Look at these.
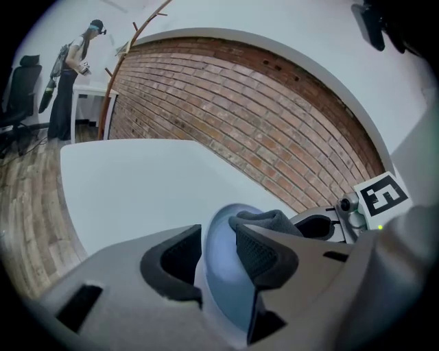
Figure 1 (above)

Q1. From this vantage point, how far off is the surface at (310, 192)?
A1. 19.0 in.

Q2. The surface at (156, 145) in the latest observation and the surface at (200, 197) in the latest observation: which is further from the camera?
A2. The surface at (156, 145) in the latest observation.

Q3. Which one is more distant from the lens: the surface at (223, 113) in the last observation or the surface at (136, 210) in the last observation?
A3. The surface at (223, 113) in the last observation.

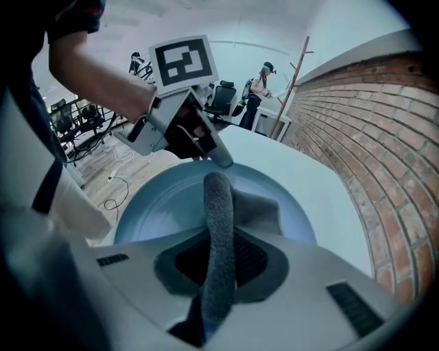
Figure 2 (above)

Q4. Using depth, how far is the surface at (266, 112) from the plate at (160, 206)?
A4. 75.0 in.

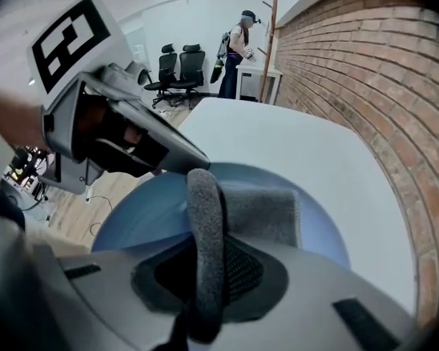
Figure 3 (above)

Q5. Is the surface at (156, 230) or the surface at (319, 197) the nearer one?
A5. The surface at (156, 230).

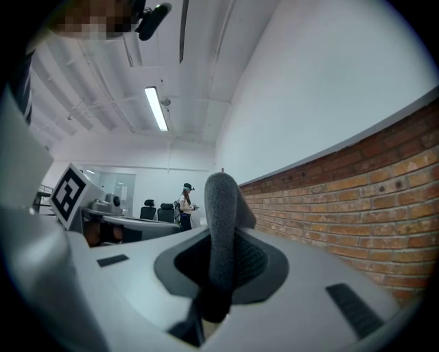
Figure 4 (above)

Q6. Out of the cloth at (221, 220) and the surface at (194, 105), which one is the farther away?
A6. The surface at (194, 105).

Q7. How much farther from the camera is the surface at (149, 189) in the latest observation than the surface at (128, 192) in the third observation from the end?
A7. 67.1 in.

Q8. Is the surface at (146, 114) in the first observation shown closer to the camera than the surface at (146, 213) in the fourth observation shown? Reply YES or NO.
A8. YES.

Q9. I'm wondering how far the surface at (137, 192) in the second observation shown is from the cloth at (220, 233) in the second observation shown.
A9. 4.6 in.

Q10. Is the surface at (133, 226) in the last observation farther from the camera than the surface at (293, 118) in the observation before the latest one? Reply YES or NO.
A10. NO.

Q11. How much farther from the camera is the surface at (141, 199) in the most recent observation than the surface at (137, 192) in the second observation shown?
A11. 90.6 in.

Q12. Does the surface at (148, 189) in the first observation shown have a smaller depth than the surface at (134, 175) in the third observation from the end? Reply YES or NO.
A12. YES.

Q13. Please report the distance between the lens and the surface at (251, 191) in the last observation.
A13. 51.5 in.

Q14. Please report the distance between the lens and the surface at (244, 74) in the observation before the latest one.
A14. 52.6 in.

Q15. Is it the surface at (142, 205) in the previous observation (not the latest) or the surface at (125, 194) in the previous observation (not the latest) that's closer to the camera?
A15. The surface at (142, 205) in the previous observation (not the latest).

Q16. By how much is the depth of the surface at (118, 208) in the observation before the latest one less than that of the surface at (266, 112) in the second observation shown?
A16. 54.5 in.

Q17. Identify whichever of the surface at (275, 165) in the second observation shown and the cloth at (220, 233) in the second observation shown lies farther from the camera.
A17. The surface at (275, 165) in the second observation shown.

